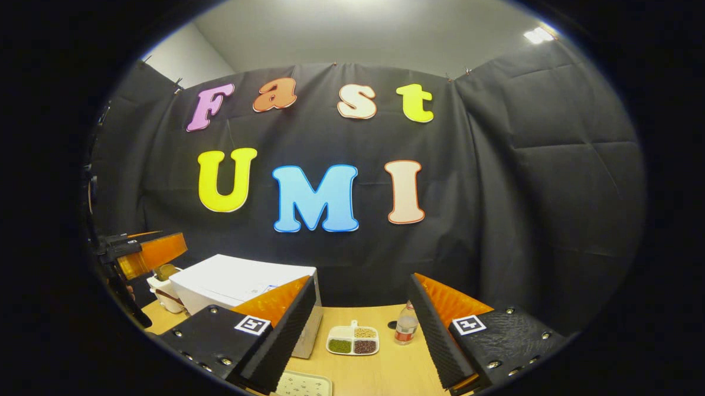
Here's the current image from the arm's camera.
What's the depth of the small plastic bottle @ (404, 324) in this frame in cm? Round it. 38
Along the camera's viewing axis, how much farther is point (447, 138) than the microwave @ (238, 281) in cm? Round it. 40
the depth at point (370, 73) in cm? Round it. 83
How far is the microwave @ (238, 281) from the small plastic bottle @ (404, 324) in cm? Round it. 46
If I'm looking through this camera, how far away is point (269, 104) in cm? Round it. 75
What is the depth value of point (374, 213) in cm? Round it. 78
